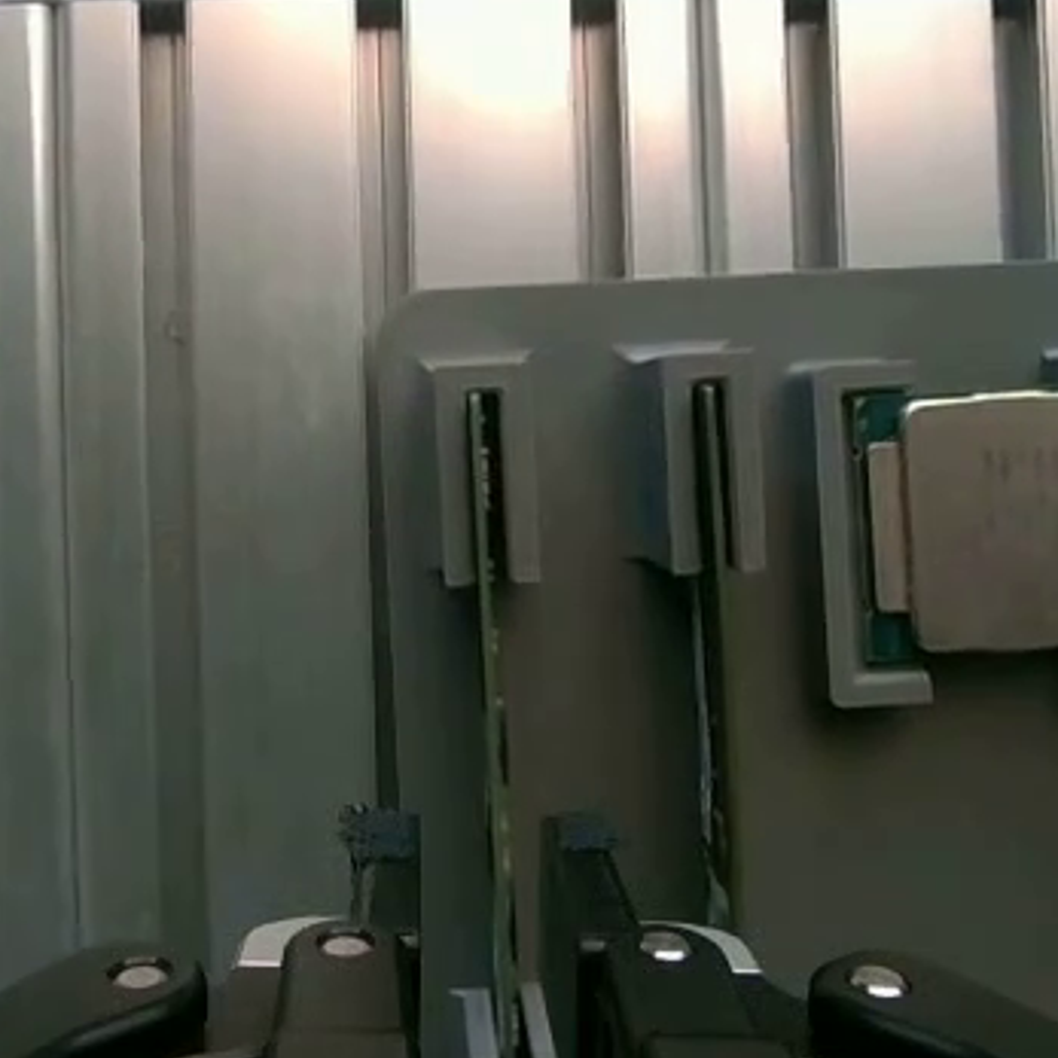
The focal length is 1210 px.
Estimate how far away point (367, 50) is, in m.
0.223
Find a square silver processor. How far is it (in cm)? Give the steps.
Location: (1016, 477)
Opposite edges: (1009, 395), (1025, 651)
Size in pixels = √((1025 - 1009)² + (651 - 395)²) = 256 px
Physical size ≈ 4.3 cm
Distance from the camera = focal length · physical size / size in pixels = 1210 · 4.3 / 256 = 20.3 cm
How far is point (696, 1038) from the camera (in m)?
0.091
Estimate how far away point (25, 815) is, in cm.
21.5
